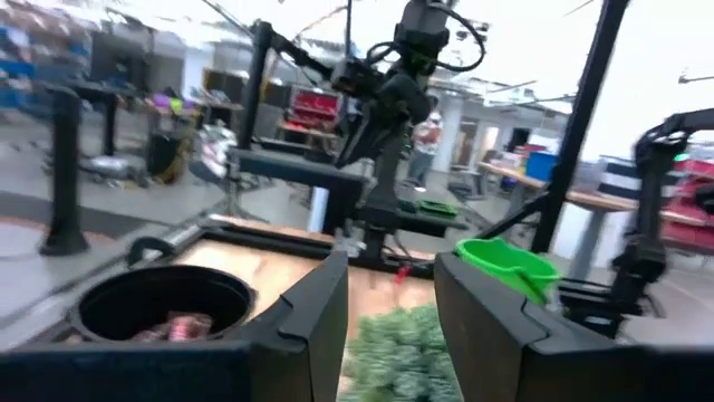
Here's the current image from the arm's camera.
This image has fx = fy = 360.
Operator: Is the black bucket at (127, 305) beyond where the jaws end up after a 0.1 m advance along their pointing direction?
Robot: yes
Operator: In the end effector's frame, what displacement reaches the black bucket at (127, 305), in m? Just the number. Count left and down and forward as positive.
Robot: (0.244, 0.161, 0.205)
